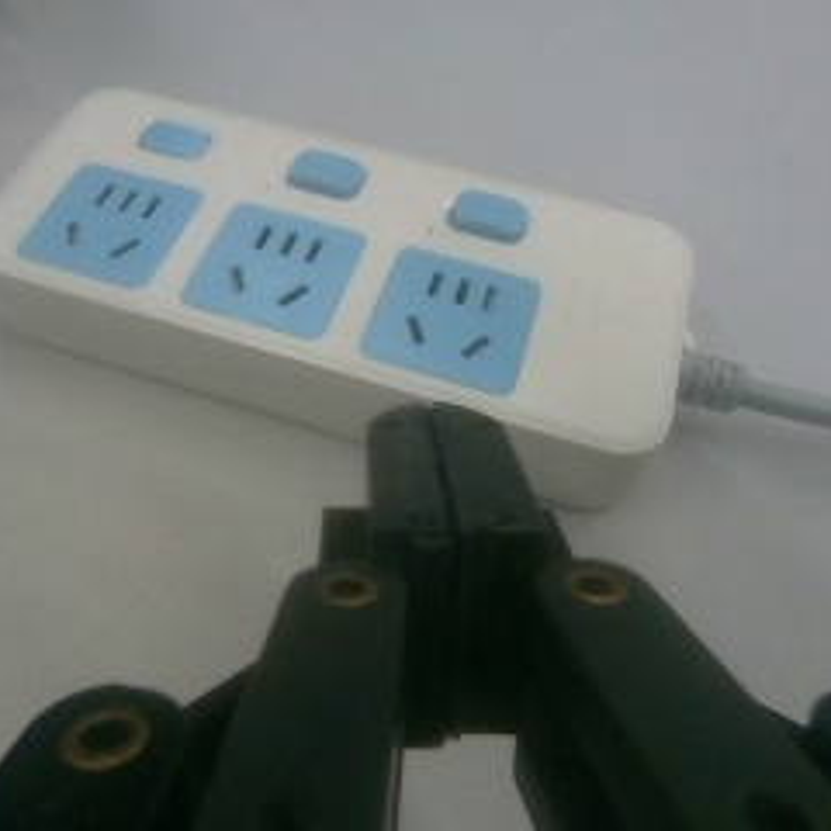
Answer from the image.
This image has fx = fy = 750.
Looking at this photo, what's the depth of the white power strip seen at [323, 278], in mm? 171 millimetres
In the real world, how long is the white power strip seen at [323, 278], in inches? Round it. 6 inches
